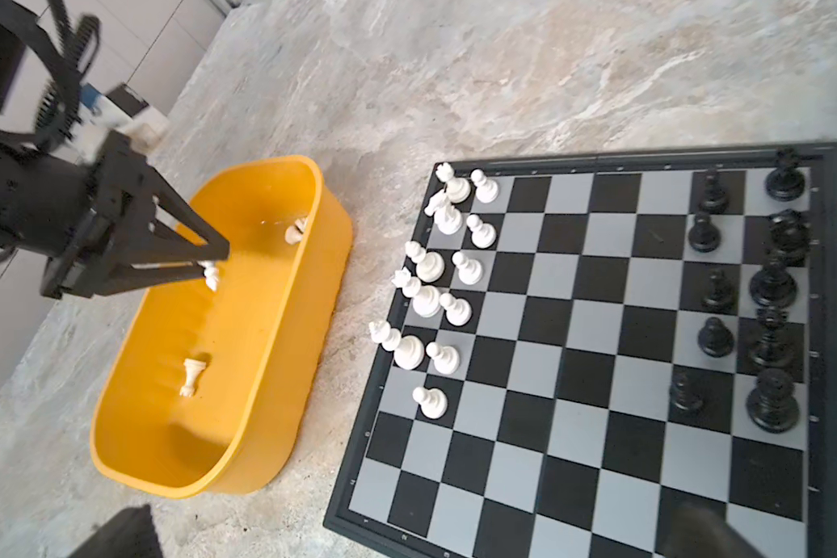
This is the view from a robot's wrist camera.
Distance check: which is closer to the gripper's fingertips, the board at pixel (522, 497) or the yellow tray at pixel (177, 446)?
the board
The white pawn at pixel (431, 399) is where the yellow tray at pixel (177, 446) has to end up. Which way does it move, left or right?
right
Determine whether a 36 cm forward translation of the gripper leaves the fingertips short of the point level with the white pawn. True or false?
false
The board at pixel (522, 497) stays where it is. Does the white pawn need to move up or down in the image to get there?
down
